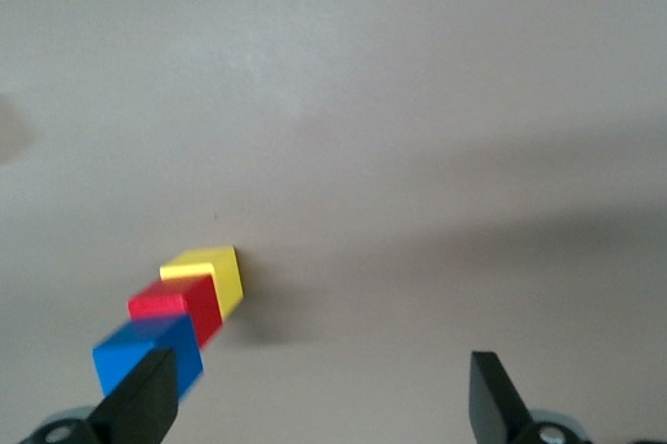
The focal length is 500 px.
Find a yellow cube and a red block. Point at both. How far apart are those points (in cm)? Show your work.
Yellow cube: pixel (217, 261), depth ≈ 42.5 cm
Red block: pixel (185, 296), depth ≈ 36.6 cm
Offset across the image ≈ 1.8 cm
Depth offset = 42.5 - 36.6 = 5.9 cm
Total distance = sqrt(offset across the image^2 + depth offset^2) = sqrt(1.8^2 + 5.9^2) = 6.2 cm
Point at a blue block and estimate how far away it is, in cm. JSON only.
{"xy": [119, 354], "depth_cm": 32.3}
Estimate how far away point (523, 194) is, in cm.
41.4
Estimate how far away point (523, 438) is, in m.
0.106
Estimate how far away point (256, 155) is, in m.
0.437
